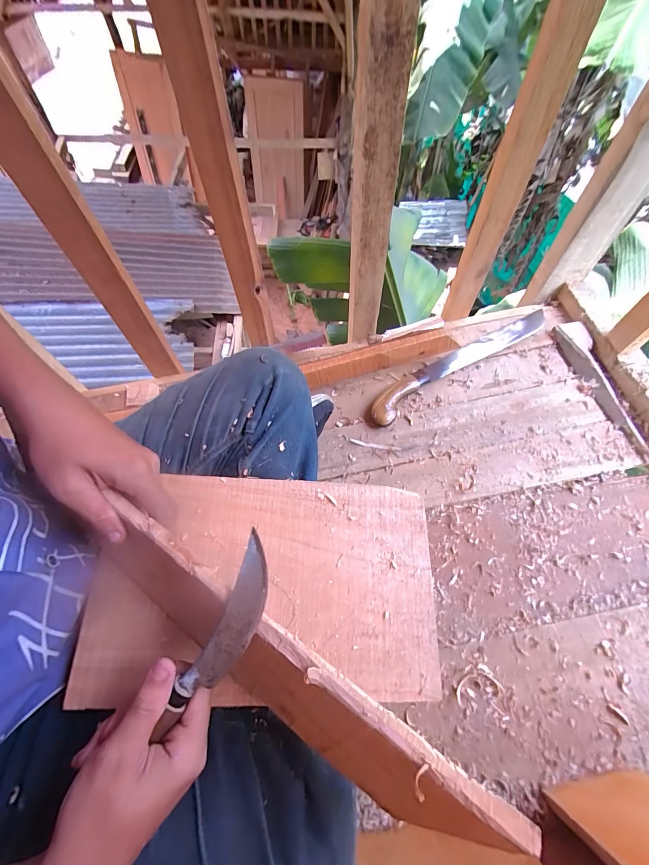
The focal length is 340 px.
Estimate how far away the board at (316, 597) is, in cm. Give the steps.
Edges: (87, 597), (434, 594)
Physical size ~ 34.2 cm
Apparent size = sqrt((434 - 87)**2 + (597 - 594)**2) = 347 px
Distance from the camera = focal length * physical size / apparent size = 340 * 34.2 / 347 = 33.5 cm
